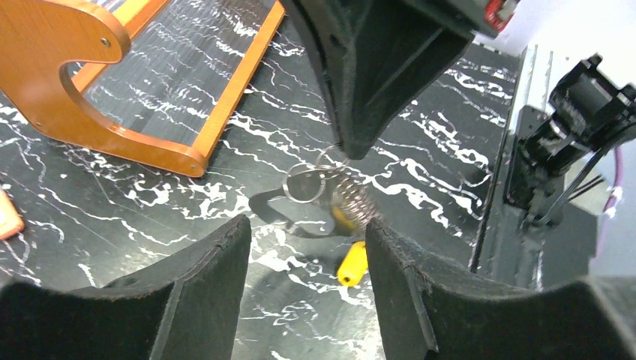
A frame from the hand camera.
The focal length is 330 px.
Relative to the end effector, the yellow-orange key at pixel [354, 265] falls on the right.
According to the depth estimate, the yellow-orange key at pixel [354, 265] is 12.0 inches from the camera.
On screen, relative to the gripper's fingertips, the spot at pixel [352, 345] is lower.
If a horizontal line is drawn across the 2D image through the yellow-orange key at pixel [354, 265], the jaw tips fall above it.
